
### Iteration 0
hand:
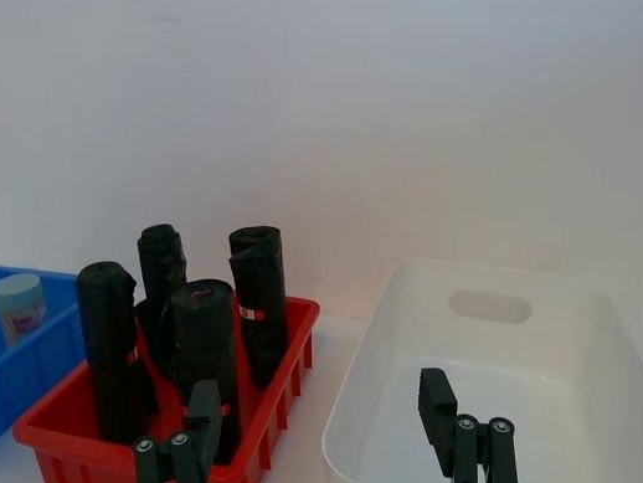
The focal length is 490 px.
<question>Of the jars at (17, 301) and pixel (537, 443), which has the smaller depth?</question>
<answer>Pixel (537, 443) is nearer.</answer>
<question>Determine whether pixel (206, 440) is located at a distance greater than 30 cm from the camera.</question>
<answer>no</answer>
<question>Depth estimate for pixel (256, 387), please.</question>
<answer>The depth is 48.2 cm.</answer>

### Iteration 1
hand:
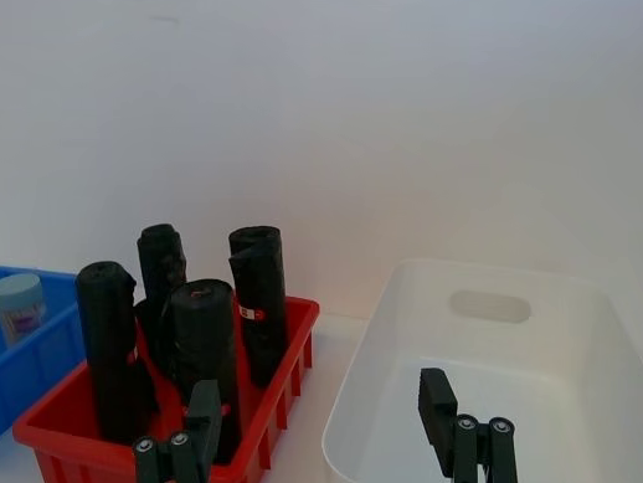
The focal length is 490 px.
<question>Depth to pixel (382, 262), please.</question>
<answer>58.2 cm.</answer>
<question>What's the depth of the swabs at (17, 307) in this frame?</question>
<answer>Around 50.5 cm.</answer>
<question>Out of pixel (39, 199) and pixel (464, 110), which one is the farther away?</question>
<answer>Pixel (39, 199) is further.</answer>
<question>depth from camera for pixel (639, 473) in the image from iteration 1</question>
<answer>Around 32.0 cm.</answer>
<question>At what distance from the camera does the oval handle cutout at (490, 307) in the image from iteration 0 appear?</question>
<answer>It's roughly 49.4 cm from the lens.</answer>
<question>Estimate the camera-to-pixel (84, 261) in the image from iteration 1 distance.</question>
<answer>Looks like 70.1 cm.</answer>
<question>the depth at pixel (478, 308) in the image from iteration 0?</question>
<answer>Depth: 49.8 cm.</answer>
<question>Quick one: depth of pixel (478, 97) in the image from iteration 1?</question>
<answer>Depth: 48.2 cm.</answer>
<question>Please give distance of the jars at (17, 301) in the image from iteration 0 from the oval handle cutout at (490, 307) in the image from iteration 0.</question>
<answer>Just about 49.1 cm.</answer>
